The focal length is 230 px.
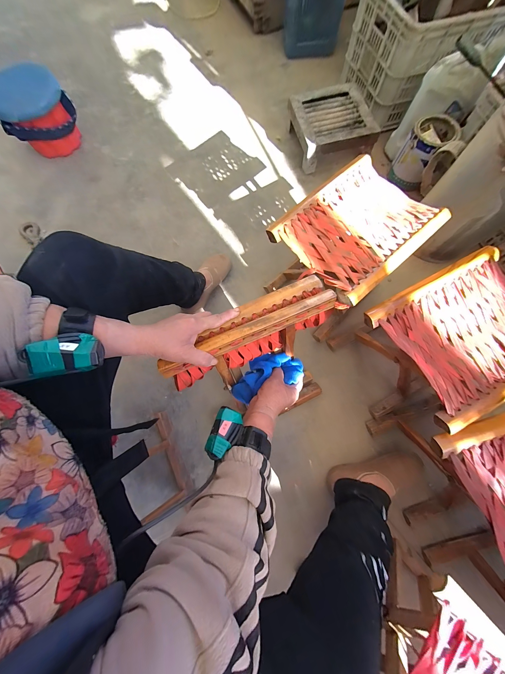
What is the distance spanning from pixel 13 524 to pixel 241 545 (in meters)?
0.197

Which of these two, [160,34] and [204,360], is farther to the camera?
[160,34]

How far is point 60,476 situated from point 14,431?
0.184 ft

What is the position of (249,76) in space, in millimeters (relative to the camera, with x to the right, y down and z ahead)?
(-12, -1176, 1038)

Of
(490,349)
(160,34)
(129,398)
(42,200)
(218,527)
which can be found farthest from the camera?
(160,34)

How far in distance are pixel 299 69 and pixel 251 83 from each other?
0.292 metres

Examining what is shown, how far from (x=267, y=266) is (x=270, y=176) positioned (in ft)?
1.322

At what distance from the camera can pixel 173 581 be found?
0.685 ft

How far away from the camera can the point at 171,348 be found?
330mm

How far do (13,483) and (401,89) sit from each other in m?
1.376

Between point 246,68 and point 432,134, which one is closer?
point 432,134

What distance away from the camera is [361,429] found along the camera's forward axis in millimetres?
683

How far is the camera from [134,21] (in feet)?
3.997

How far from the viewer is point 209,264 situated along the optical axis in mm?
758

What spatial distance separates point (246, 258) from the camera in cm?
83.0

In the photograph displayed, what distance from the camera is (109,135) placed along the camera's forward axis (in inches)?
37.87

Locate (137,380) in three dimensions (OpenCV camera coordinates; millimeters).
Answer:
(-357, 136, 721)

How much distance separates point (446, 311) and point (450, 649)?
1.701 feet

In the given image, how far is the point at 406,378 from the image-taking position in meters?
0.643

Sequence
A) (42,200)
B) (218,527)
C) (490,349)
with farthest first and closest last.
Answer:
(42,200)
(490,349)
(218,527)

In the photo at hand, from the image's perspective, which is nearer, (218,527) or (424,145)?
(218,527)

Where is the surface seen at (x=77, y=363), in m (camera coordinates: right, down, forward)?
(-0.201, 0.030, 0.266)

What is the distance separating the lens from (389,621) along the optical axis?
43.1 centimetres
